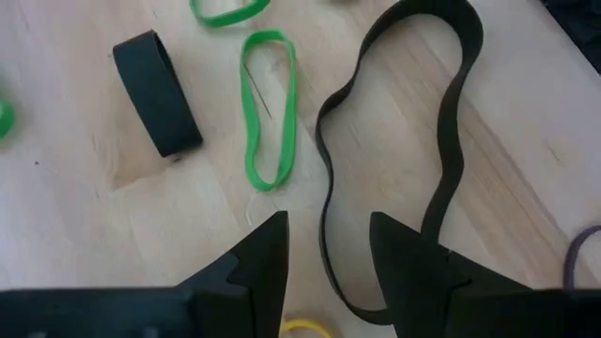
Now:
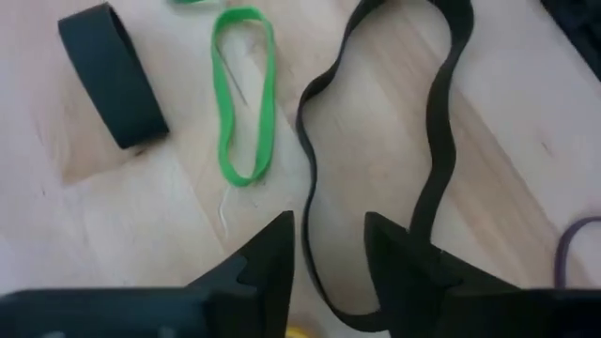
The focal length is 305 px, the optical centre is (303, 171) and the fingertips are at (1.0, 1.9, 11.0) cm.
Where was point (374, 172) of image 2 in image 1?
[386, 179]
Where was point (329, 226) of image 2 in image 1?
[345, 229]
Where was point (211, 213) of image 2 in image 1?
[238, 214]
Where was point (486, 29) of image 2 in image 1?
[496, 45]
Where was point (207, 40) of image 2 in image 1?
[236, 60]
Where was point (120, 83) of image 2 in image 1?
[162, 100]
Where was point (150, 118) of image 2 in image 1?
[187, 130]
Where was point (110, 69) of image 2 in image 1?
[154, 88]
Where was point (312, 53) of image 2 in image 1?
[330, 69]
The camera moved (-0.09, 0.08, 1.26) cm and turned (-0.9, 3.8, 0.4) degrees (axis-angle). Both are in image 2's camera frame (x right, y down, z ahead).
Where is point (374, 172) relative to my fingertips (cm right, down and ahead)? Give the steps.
Match in image 1: (386, 179)
Lens distortion: small
Without the rotation = (386, 179) rotated by (0.9, -3.8, -0.4) degrees = (365, 174)
Parallax in x = 365 - 374 = -9 px, too small to triangulate
Depth ≈ 12.6 cm
Right of the camera = (x - centre x) × depth / focal length = (374 - 303) × 12.6 / 305 = 2.9 cm
Down from the camera = (y - centre y) × depth / focal length = (172 - 171) × 12.6 / 305 = 0.0 cm
From the fingertips = (right, down, depth) - fingertips = (2.9, 0.0, 12.6) - (1.0, 1.9, 11.0) = (1.9, -1.9, 1.6) cm
Between the fingers? no
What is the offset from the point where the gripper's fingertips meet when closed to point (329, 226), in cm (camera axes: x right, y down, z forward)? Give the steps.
Match in image 1: (345, 229)
Lens distortion: small
Without the rotation = (345, 229) rotated by (0.9, -3.8, -0.4) degrees = (325, 223)
Parallax in x = 325 - 329 = -4 px, too small to triangulate
Depth ≈ 12.0 cm
Right of the camera = (x - centre x) × depth / focal length = (329 - 303) × 12.0 / 305 = 1.0 cm
Down from the camera = (y - centre y) × depth / focal length = (226 - 171) × 12.0 / 305 = 2.2 cm
From the fingertips = (right, down, depth) - fingertips = (1.0, 2.2, 12.0) - (1.0, 1.9, 11.0) = (0.0, 0.3, 1.0) cm
Between the fingers? maybe
